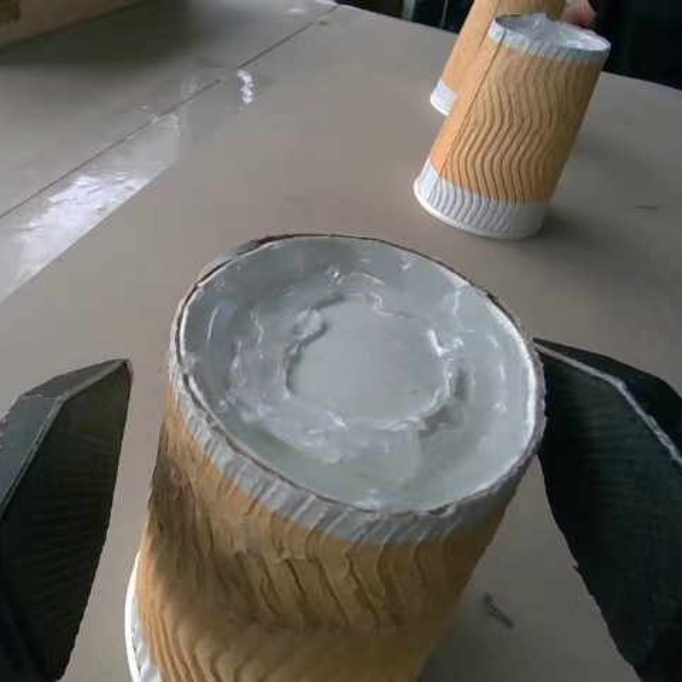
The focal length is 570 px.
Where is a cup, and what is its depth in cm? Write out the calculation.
Position in the image: (488, 181)
Edges: (456, 102), (569, 147)
Size in the image = √((569 − 456)² + (147 − 102)²) = 122 px
True size ≈ 5.6 cm
Distance from the camera = focal length × true size / size in the image = 570 × 5.6 / 122 = 26.2 cm
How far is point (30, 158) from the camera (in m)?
0.272
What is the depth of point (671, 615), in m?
0.062
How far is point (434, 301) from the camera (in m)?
0.090
